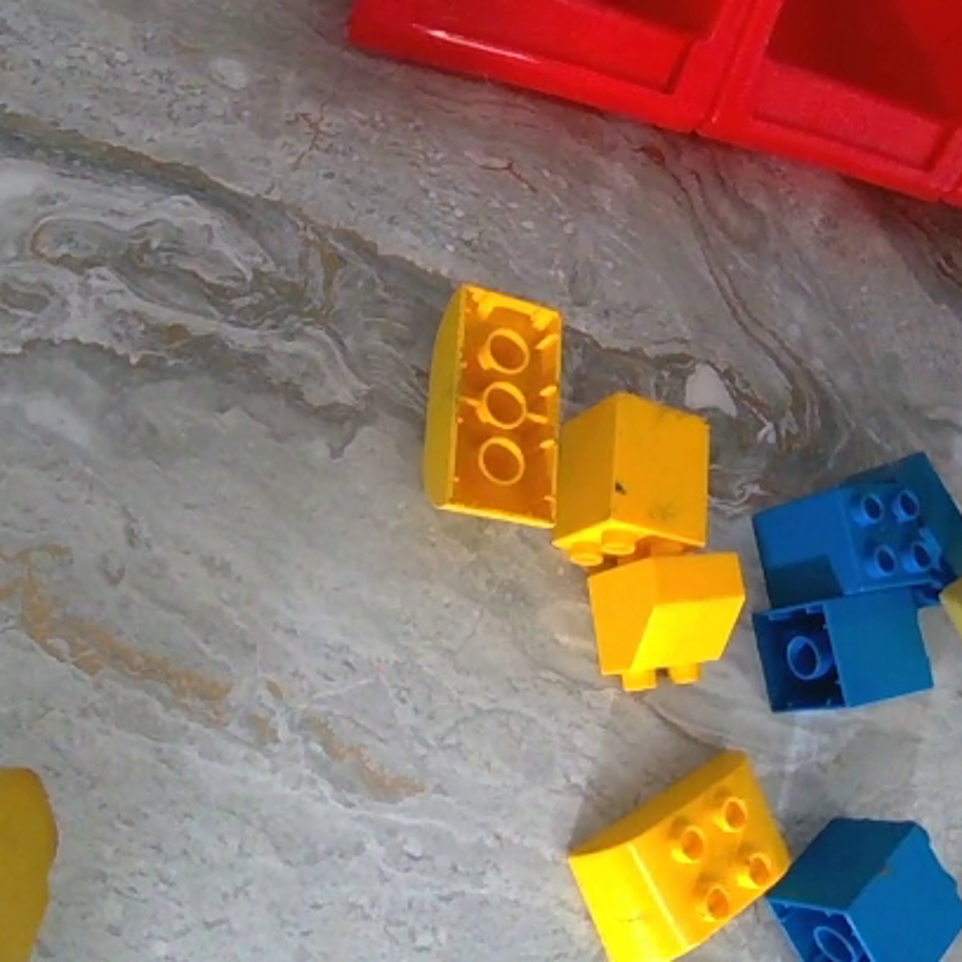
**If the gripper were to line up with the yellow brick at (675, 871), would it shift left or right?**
right

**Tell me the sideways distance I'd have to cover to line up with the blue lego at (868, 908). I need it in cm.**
9.9 right

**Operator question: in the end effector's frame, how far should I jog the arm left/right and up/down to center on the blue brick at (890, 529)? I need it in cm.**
11.8 right; 6.6 down

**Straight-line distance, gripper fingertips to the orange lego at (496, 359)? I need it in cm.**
17.9

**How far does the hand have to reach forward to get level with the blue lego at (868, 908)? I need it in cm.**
10.5

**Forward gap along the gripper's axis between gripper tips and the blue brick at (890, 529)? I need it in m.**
0.181

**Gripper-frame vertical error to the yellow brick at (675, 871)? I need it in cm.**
12.3 down

